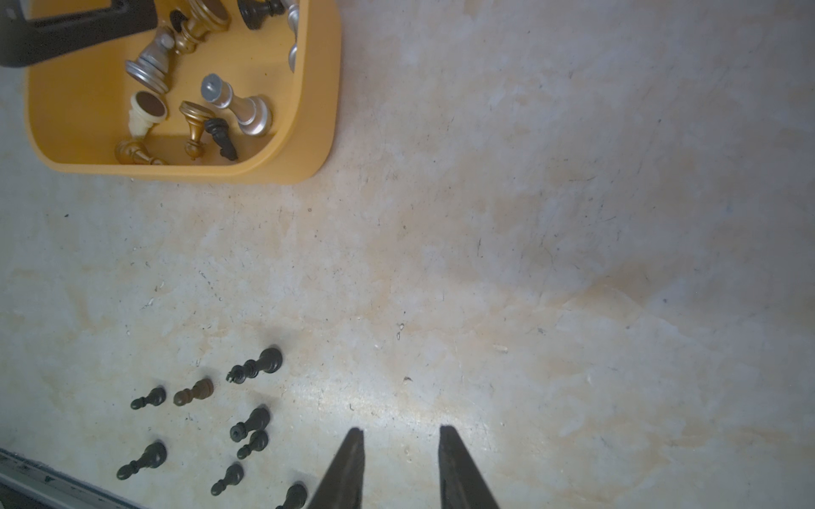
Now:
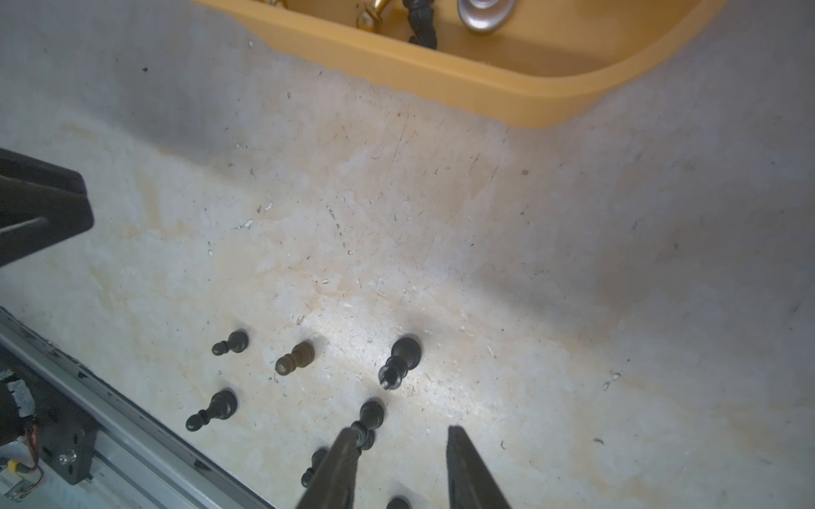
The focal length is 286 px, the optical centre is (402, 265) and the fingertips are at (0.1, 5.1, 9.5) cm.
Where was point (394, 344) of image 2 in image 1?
[260, 355]
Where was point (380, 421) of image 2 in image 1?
[265, 422]
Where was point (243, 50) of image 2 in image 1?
[128, 184]
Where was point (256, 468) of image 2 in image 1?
[189, 504]
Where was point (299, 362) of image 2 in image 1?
[195, 394]
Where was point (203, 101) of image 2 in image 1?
[107, 225]
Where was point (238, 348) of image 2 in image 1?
[156, 401]
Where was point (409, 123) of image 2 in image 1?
[237, 200]
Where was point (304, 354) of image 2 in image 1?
[202, 388]
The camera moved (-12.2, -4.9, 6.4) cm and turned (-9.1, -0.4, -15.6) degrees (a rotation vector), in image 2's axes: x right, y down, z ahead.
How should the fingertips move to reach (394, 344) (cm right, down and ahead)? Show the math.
Same point in image 1: (260, 355)
Lens distortion: small
Corrected for the turn = (260, 355) rotated by (9.1, 0.4, 15.6) degrees = (254, 268)
Parallax in x = 254 − 394 = -140 px
Pixels from centre = 254 − 402 = -148 px
Depth = (focal length × move right − pixels from centre × move ahead) / parallax = (286 × (-12.2) − (-148) × 6.4) / (-140) = (-3489.2 − (-947.2)) / (-140) = -2542 / (-140) = 18.2 cm
Right of the camera ≈ -0.5 cm
Down from the camera ≈ 4.7 cm
From the fingertips = (right, down, depth) − fingertips = (-0.5, 4.7, 18.2) − (0.1, 5.1, 9.5) = (-0.6, -0.4, 8.7) cm
Is that point where the fingertips would close? no
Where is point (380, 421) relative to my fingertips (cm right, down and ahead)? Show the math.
Same point in image 1: (265, 422)
Lens distortion: small
Corrected for the turn = (265, 422) rotated by (9.1, 0.4, 15.6) degrees = (247, 329)
Parallax in x = 247 − 380 = -133 px
Pixels from centre = 247 − 402 = -155 px
Depth = (focal length × move right − pixels from centre × move ahead) / parallax = (286 × (-12.2) − (-155) × 6.4) / (-133) = (-3489.2 − (-992)) / (-133) = -2497.2 / (-133) = 18.8 cm
Right of the camera ≈ -1.5 cm
Down from the camera ≈ 9.6 cm
From the fingertips = (right, down, depth) − fingertips = (-1.5, 9.6, 18.8) − (0.1, 5.1, 9.5) = (-1.6, 4.5, 9.3) cm
Is that point where the fingertips would close? no
